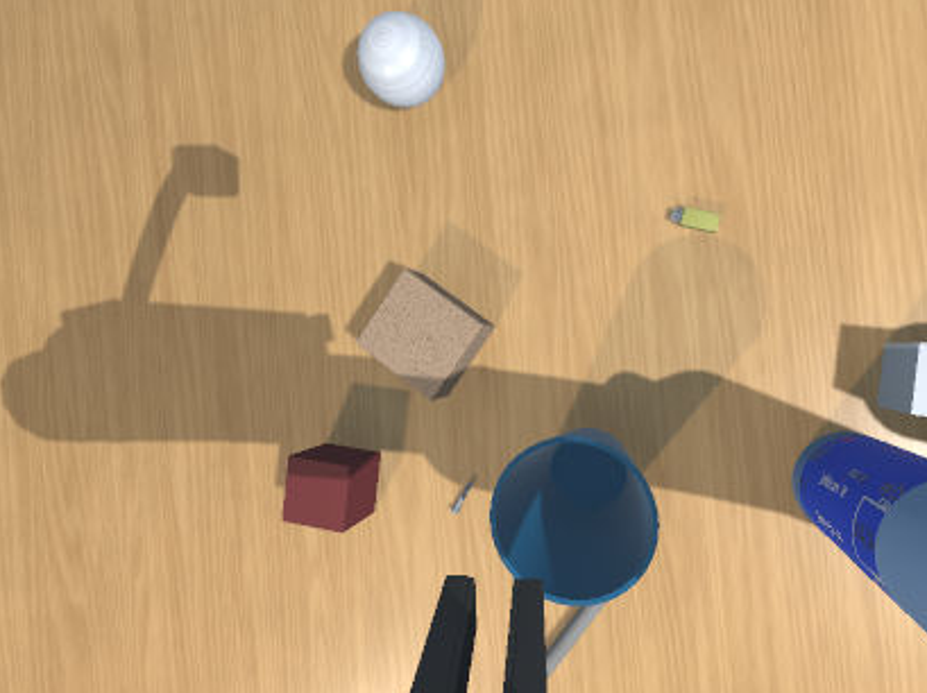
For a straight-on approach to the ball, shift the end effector 86 mm left and 129 mm up.
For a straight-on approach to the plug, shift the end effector 104 mm right and 37 mm up.
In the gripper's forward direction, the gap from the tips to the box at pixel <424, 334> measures 227 mm.
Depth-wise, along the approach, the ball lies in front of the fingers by 284 mm.
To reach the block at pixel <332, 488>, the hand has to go left.
